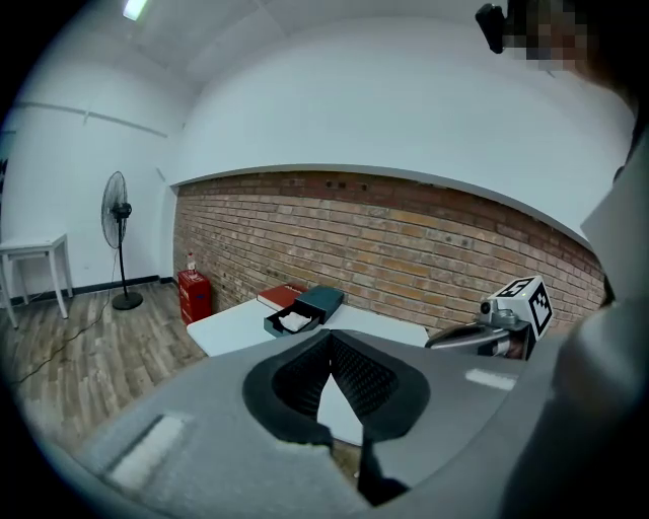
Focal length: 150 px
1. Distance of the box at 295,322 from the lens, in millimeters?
Approximately 509 millimeters.
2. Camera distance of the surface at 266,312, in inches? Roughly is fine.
23 inches, roughly.
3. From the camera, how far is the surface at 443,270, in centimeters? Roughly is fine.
I'd say 61 centimeters.
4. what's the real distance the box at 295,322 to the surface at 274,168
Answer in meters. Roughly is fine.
It's about 0.83 meters.
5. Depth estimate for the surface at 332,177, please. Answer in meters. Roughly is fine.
0.78 meters.
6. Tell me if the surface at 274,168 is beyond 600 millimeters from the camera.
Yep.
